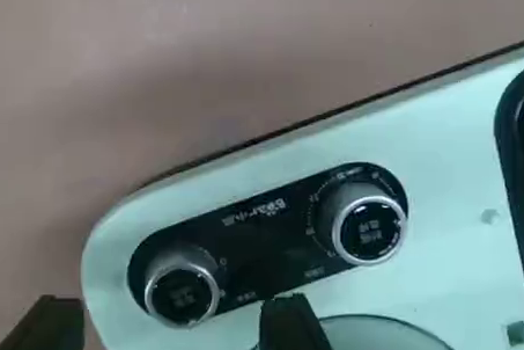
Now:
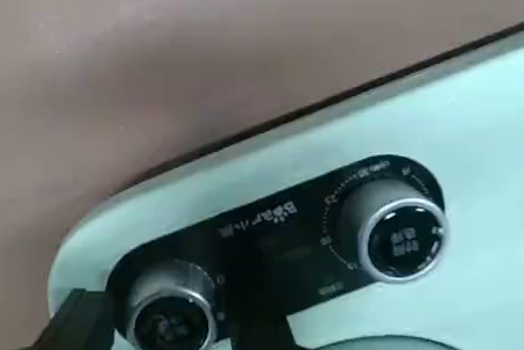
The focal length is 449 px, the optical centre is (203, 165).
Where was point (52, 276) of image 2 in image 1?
[84, 256]
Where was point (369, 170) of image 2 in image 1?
[345, 174]
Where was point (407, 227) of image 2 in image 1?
[373, 220]
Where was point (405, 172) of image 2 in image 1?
[374, 176]
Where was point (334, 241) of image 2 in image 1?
[316, 232]
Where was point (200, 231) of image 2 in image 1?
[207, 220]
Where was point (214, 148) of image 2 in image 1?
[220, 155]
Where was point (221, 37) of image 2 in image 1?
[228, 62]
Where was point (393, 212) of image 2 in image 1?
[361, 207]
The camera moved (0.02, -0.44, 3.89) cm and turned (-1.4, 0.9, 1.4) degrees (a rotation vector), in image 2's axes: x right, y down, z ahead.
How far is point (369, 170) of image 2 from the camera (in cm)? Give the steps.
Match in image 1: (345, 174)
Lens distortion: small
With the camera's turn undone = (345, 174) rotated by (1.4, -0.9, -1.4) degrees = (337, 160)
Parallax in x = 337 − 369 = -32 px
Pixels from centre = 337 − 203 = 134 px
Depth = (focal length × move right − pixels from centre × move ahead) ÷ parallax = (449 × 0.02 − 134 × 3.89) ÷ (-32) = (8.98 − 521.26) ÷ (-32) = -512.28 ÷ (-32) = 16.0 cm
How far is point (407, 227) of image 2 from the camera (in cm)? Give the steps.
Match in image 1: (373, 220)
Lens distortion: small
With the camera's turn undone = (373, 220) rotated by (1.4, -0.9, -1.4) degrees = (366, 205)
Parallax in x = 366 − 407 = -41 px
Pixels from centre = 366 − 203 = 163 px
Depth = (focal length × move right − pixels from centre × move ahead) ÷ parallax = (449 × 0.02 − 163 × 3.89) ÷ (-41) = (8.98 − 634.07) ÷ (-41) = -625.09 ÷ (-41) = 15.2 cm
